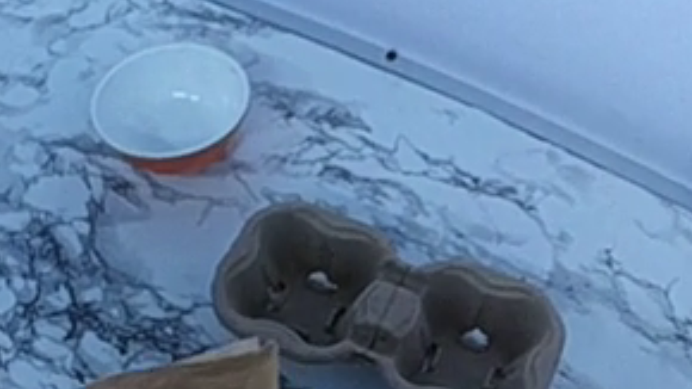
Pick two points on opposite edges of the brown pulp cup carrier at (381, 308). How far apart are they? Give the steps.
Actual size ≈ 21.4 cm
Edges: (232, 246), (551, 379)
Apparent size = √((551 - 232)² + (379 - 246)²) = 346 px
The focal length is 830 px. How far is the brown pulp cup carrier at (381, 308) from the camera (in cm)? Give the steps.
Depth = focal length × actual size / apparent size = 830 × 21.4 / 346 = 51.3 cm
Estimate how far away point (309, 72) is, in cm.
67.5
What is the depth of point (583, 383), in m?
0.497
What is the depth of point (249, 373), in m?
0.199
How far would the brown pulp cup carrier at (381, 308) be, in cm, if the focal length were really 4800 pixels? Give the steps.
Depth = focal length × actual size / apparent size = 4800 × 21.4 / 346 = 296.9 cm
